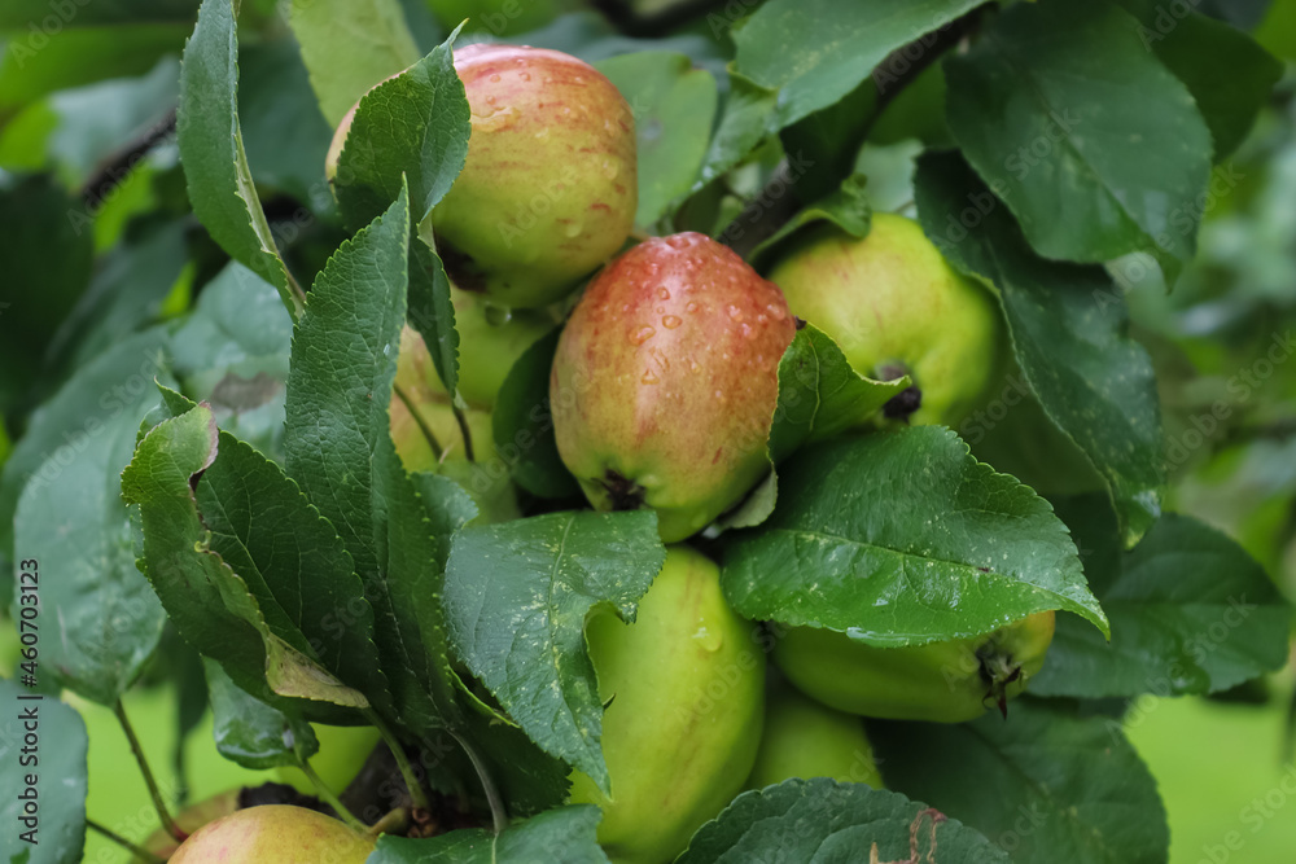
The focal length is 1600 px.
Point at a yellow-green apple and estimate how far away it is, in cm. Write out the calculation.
Pixel: (916, 671)
Edges: (784, 674), (1041, 666)
Size in pixels = √((1041 − 784)² + (674 − 666)²) = 257 px
Real size ≈ 6.0 cm
Depth = focal length × real size / size in pixels = 1600 × 6.0 / 257 = 37.4 cm
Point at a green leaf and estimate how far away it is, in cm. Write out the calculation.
Pixel: (367, 454)
Edges: (340, 248), (410, 726)
Size in pixels = √((410 − 340)² + (726 − 248)²) = 483 px
Real size ≈ 10.3 cm
Depth = focal length × real size / size in pixels = 1600 × 10.3 / 483 = 34.1 cm
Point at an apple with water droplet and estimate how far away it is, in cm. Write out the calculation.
Pixel: (671, 381)
Edges: (664, 539), (697, 236)
Size in pixels = √((697 − 664)² + (539 − 236)²) = 305 px
Real size ≈ 7.1 cm
Depth = focal length × real size / size in pixels = 1600 × 7.1 / 305 = 37.2 cm
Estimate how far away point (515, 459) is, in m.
0.398
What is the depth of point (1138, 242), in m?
0.430
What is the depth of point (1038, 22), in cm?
46.3
